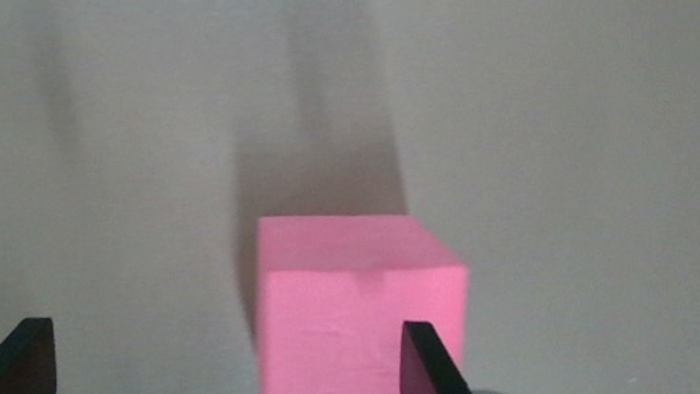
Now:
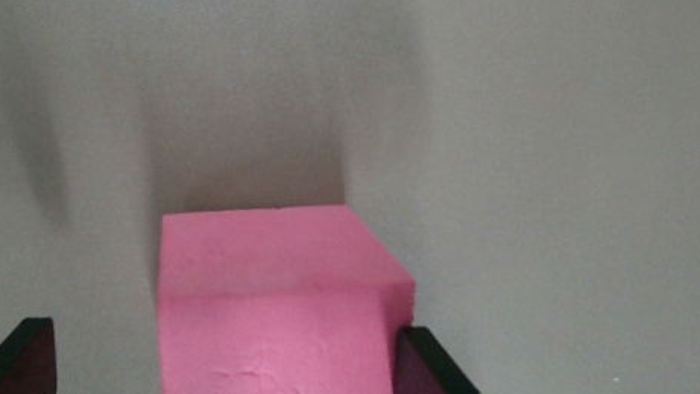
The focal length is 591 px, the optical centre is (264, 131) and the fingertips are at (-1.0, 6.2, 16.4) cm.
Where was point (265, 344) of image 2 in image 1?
[346, 311]
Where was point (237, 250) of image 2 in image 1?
[324, 241]
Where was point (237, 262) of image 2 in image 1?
[325, 249]
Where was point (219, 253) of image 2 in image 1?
[310, 243]
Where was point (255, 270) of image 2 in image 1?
[339, 254]
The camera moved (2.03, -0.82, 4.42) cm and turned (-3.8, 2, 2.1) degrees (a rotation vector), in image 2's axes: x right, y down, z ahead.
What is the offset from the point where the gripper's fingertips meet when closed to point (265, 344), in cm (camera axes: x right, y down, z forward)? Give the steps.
In image 1: (346, 311)
Lens distortion: small
Corrected for the turn = (346, 311) rotated by (3.8, -2, -2.1) degrees = (329, 266)
Shift in y = 266 - 344 = -78 px
Pixels from centre = 266 - 131 = 135 px
Depth = (focal length * move down - pixels from centre * move ahead) / shift = (591 * (-0.82) - 135 * 4.42) / (-78) = (-484.62 - 596.7) / (-78) = -1081.32 / (-78) = 13.9 cm
Right of the camera = (x - centre x) * depth / focal length = (265 - 264) * 13.9 / 591 = 0.0 cm
Down from the camera = (y - centre y) * depth / focal length = (344 - 131) * 13.9 / 591 = 5.0 cm
From the fingertips = (right, down, depth) - fingertips = (0.0, 5.0, 13.9) - (-1.0, 6.2, 16.4) = (1.0, -1.2, -2.5) cm
Is that point where the fingertips would close? maybe
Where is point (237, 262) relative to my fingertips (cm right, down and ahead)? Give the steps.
In image 1: (325, 249)
Lens distortion: small
Corrected for the turn = (325, 249) rotated by (3.8, -2, -2.1) degrees = (307, 207)
Shift in x = 307 - 237 = 70 px
Pixels from centre = 307 - 264 = 43 px
Depth = (focal length * move right - pixels from centre * move ahead) / shift = (591 * 2.03 - 43 * 4.42) / 70 = (1199.73 - 190.06) / 70 = 1009.67 / 70 = 14.4 cm
Right of the camera = (x - centre x) * depth / focal length = (237 - 264) * 14.4 / 591 = -0.7 cm
Down from the camera = (y - centre y) * depth / focal length = (262 - 131) * 14.4 / 591 = 3.2 cm
From the fingertips = (right, down, depth) - fingertips = (-0.7, 3.2, 14.4) - (-1.0, 6.2, 16.4) = (0.3, -3.0, -2.0) cm
Is that point where the fingertips would close? no
